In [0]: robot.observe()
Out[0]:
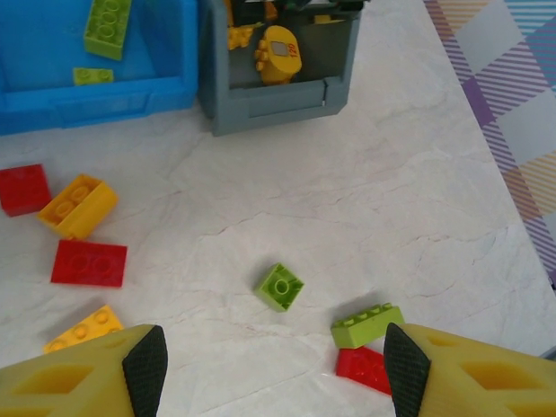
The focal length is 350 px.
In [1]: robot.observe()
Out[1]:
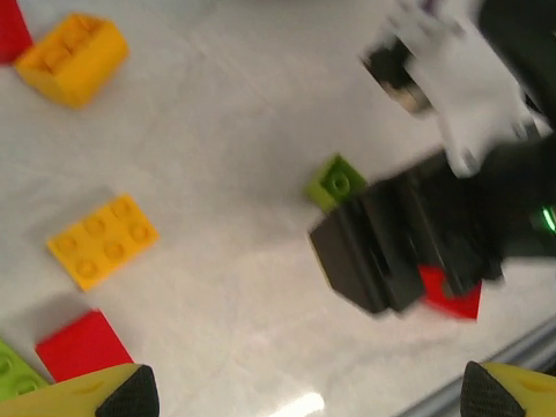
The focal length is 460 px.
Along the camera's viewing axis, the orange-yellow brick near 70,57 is 24.3 cm out.
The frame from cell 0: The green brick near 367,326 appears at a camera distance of 32.3 cm.
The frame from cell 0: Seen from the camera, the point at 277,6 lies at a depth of 27.0 cm.
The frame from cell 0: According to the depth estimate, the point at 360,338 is 31.6 cm from the camera.
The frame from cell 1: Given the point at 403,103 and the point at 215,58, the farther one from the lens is the point at 215,58.
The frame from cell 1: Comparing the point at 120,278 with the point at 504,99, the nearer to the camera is the point at 504,99.
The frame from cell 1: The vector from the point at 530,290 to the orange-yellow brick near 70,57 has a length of 41.9 cm.
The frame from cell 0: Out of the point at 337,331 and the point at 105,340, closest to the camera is the point at 105,340.
